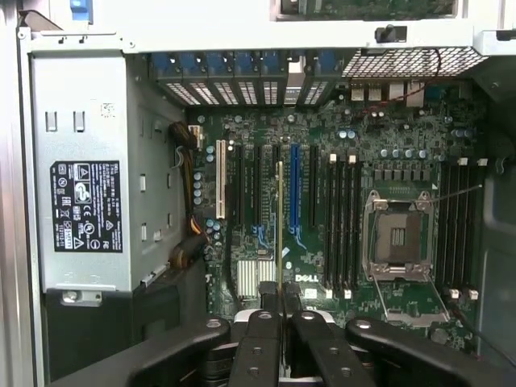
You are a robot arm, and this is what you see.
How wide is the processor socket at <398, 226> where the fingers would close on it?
Looks like 0.078 m.

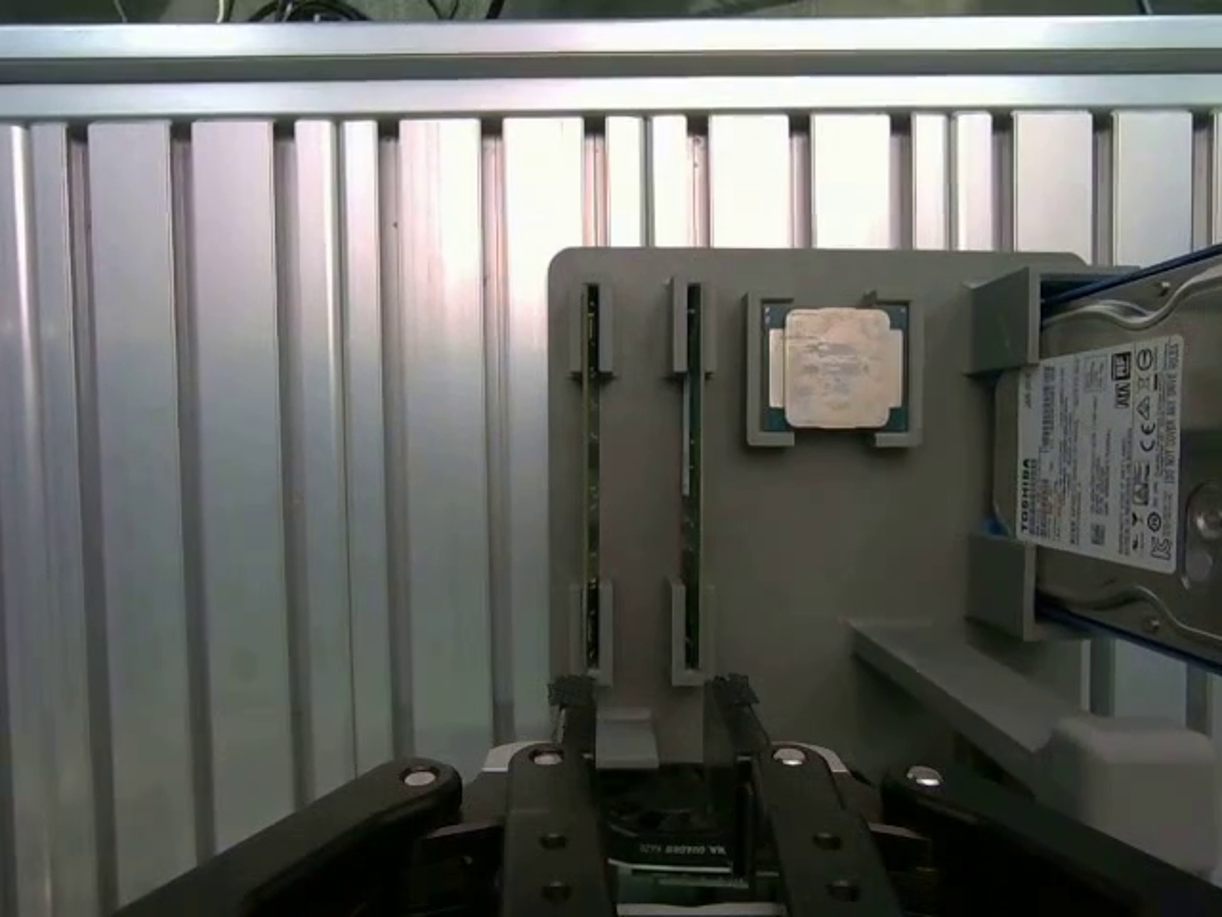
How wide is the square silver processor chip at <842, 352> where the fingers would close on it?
Looks like 0.043 m.

